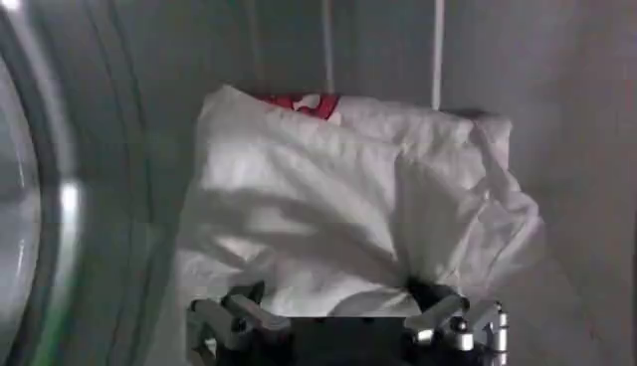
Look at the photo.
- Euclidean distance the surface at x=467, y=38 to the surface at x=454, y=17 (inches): 0.8
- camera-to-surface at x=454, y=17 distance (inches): 10.0
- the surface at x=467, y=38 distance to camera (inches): 10.2
